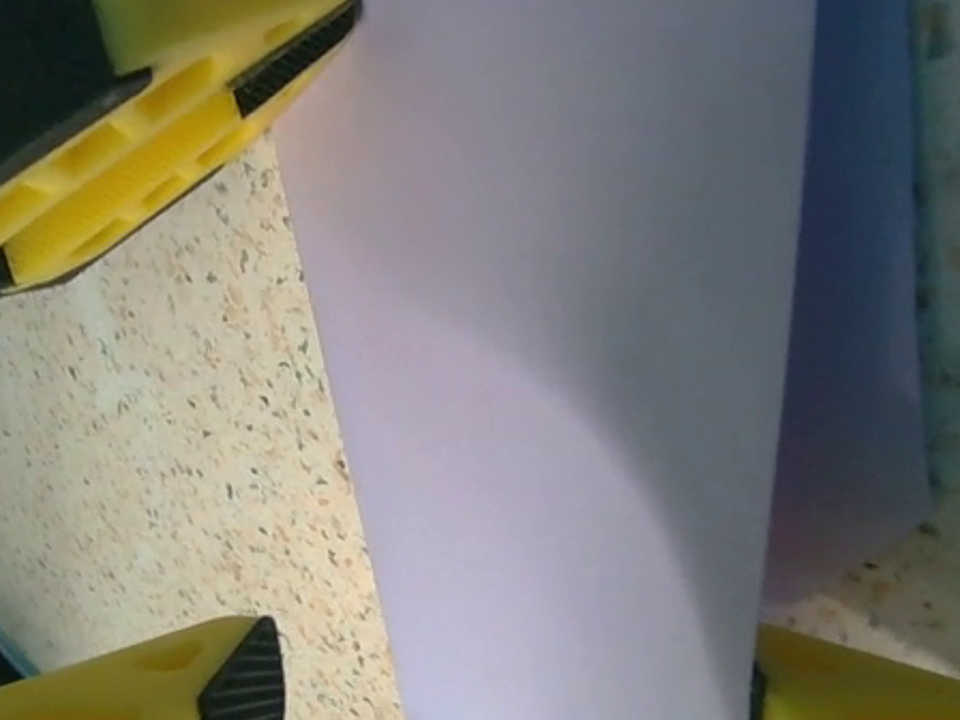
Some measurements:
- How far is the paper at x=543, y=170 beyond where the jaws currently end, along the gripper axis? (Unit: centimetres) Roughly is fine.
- 3 centimetres forward.
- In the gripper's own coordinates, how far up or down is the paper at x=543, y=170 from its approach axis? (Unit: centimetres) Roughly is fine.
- 5 centimetres up.
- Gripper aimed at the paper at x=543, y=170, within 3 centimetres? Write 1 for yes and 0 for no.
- 0
